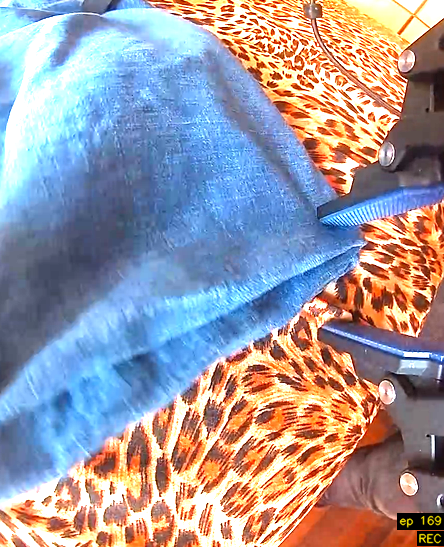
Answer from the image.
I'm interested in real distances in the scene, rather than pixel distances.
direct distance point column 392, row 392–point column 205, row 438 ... 0.062 m
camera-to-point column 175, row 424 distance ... 0.096 m
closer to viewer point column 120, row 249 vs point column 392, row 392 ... point column 392, row 392
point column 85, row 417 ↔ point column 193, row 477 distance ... 0.041 m
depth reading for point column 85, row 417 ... 0.086 m
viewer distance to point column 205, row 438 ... 0.096 m
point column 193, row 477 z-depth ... 0.091 m
